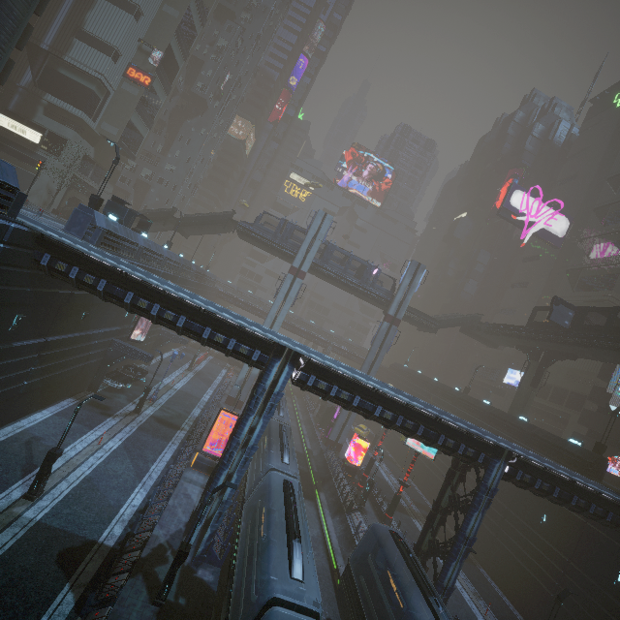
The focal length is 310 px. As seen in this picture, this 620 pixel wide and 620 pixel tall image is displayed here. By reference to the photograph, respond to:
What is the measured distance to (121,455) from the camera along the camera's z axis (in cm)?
2095

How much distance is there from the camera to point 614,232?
161ft

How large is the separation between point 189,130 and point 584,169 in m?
77.1

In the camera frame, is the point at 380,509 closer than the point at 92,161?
Yes

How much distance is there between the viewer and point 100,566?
44.6 feet

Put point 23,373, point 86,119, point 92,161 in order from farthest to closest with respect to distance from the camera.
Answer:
1. point 92,161
2. point 86,119
3. point 23,373

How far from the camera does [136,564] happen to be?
14164mm

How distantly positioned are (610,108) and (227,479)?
9240cm

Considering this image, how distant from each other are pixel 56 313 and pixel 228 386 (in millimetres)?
27995

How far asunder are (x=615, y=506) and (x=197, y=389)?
38165 millimetres

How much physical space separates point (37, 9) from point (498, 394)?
7347cm

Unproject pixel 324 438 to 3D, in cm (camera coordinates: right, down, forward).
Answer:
(196, 1790, 4322)

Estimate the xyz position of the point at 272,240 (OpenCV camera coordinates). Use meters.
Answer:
(-4.77, -8.86, 39.66)

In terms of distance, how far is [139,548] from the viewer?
14.3m

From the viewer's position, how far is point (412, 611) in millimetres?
13484

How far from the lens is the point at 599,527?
22453 millimetres

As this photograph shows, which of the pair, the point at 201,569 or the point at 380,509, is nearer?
the point at 201,569

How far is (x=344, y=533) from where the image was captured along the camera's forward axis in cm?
2508

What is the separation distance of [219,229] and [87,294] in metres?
24.0

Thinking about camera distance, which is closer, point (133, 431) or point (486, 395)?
point (133, 431)

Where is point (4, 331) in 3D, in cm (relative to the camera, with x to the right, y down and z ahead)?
(-1509, 108, 1530)

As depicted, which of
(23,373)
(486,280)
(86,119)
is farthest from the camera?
(486,280)

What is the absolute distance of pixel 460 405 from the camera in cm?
4209
